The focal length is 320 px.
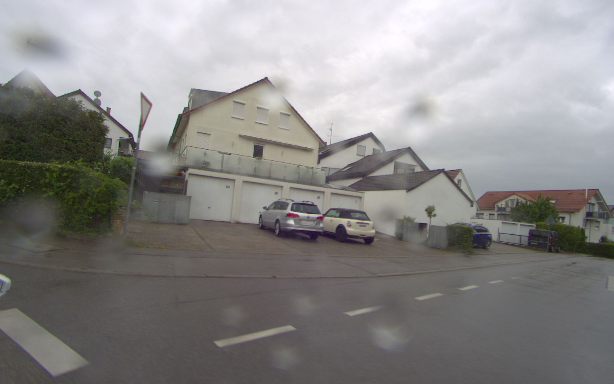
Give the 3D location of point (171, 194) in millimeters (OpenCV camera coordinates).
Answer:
(-5595, 94, 13123)

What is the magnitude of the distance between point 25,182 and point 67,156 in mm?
4297

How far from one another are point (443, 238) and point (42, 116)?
1687 centimetres

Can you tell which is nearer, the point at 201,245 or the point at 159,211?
the point at 201,245

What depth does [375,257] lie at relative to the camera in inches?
388

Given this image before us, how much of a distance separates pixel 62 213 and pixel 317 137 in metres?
20.1

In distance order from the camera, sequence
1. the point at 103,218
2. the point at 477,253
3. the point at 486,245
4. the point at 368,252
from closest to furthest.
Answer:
the point at 103,218 < the point at 368,252 < the point at 477,253 < the point at 486,245

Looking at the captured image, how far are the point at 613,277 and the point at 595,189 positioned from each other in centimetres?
5158

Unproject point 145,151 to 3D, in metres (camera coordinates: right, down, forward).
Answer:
(-35.79, -8.64, 70.79)

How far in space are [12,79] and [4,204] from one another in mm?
29865

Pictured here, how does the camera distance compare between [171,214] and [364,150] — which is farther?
[364,150]

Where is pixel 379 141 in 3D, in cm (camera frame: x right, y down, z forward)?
(867, -580, 3814)

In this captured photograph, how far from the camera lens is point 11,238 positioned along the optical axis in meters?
6.06

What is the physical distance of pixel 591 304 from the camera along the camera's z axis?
737cm

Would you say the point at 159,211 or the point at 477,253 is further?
the point at 477,253

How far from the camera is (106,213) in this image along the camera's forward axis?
6.86 m

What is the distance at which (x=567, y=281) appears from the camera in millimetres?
10905

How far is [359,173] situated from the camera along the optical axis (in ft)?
99.3

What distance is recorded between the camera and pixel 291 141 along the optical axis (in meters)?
24.6

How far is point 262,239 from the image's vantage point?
11.3 m

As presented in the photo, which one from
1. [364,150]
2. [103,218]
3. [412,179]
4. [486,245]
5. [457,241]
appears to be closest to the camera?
[103,218]

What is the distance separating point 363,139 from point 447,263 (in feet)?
90.0

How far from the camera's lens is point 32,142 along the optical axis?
999 cm
